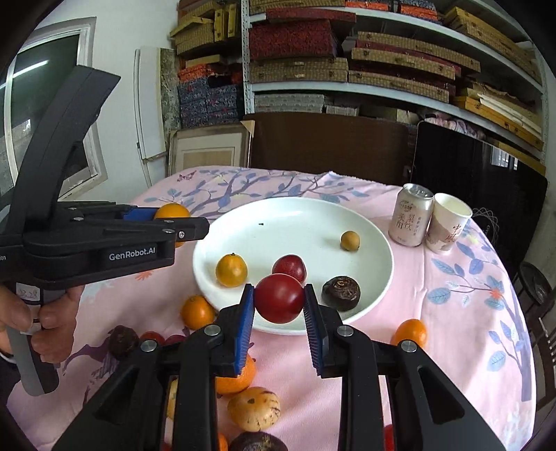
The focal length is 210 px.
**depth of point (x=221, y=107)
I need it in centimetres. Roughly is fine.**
118 centimetres.

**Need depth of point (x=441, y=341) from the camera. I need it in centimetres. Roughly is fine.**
17 centimetres.

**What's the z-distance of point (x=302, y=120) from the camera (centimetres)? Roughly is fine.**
100 centimetres.

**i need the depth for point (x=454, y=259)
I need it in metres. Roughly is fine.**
0.27 metres.

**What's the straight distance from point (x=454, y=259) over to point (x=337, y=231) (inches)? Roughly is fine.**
8 inches.

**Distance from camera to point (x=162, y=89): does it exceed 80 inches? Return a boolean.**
False

